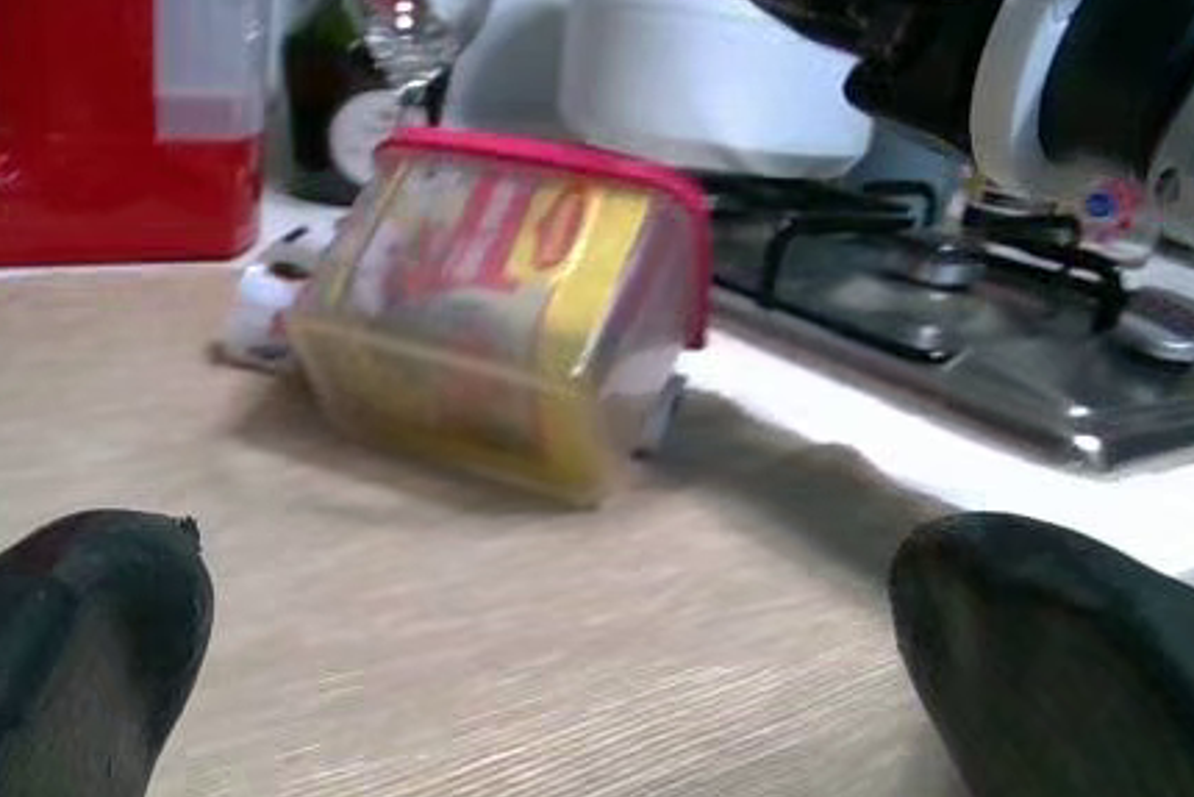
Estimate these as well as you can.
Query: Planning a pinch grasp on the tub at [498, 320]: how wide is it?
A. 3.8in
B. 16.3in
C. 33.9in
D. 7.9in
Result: A.
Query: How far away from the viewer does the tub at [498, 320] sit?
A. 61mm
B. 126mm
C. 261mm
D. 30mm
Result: C.
